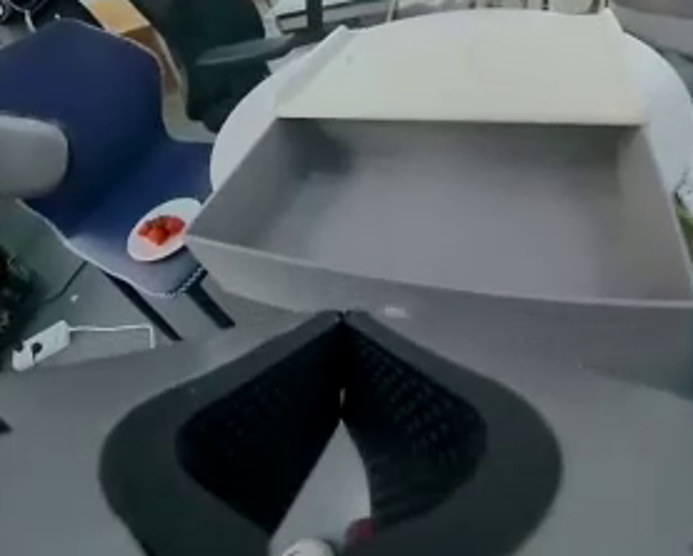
Need the closer of the spot at pixel 313,76 and the spot at pixel 143,121 to the camera.
The spot at pixel 313,76
Depth reading at the spot at pixel 464,154 in cm?
Approx. 23.9 centimetres
Camera distance of the drawer at 469,214 in cm?
Approx. 23.4 centimetres
What's the range from the camera to the spot at pixel 534,199 in cm?
Approx. 22.3 centimetres
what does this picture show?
a dark gripper points toward an open, empty grey box on a round white table, with a chair off to the left.
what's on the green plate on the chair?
the plate's white, with red pieces on it
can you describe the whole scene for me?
a gripper's dark jaws are in the foreground, facing an open grey box on a white table. to the left there's a blue chair with a plate of red items on its seat, and a white power strip lies on the floor nearby. the background looks like a cluttered room with more furniture.
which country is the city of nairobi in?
kenya
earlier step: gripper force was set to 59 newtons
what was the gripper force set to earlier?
it was set to 59 newtons.
